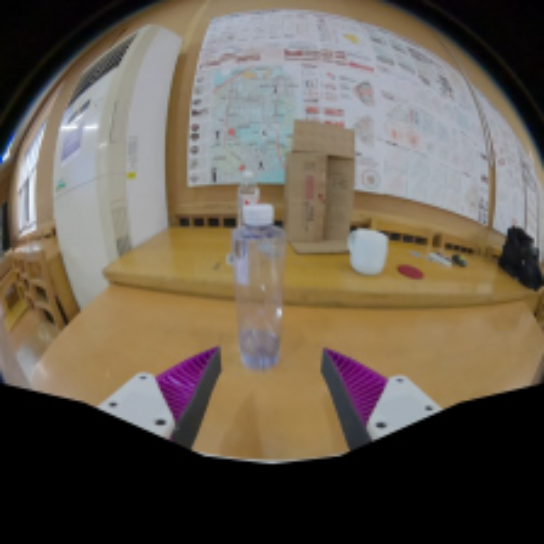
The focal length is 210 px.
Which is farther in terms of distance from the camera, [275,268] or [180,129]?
[180,129]

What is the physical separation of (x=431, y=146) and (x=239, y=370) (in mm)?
1123

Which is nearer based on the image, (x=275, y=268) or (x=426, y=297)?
(x=275, y=268)

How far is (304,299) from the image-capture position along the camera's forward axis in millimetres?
453

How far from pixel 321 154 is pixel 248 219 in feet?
1.586

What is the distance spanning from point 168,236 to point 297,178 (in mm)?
516

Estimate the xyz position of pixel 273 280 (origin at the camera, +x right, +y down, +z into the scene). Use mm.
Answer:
(1, 11, 244)

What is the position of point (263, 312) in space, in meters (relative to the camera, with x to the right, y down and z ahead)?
(-0.011, 0.050, 0.257)

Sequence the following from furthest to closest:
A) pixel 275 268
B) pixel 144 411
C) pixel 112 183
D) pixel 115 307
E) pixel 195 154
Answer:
pixel 195 154
pixel 112 183
pixel 115 307
pixel 275 268
pixel 144 411

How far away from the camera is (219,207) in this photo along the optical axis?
0.891m

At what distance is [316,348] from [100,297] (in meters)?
0.553

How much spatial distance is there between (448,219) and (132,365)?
1.304 meters

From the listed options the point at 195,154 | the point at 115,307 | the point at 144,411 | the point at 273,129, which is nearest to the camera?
the point at 144,411

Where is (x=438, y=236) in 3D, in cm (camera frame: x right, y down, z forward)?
(82.1, -17.0, 79.7)

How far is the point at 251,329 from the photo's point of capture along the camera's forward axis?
0.880 ft

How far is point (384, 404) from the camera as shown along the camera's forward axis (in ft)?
0.239

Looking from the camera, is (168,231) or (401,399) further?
(168,231)

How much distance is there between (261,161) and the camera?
77.7 cm

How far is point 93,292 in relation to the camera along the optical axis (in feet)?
1.689

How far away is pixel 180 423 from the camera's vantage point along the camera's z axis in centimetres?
6.7

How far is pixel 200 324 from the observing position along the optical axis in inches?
15.35

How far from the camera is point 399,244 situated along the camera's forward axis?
2.545 feet

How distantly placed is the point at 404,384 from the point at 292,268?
0.445 metres
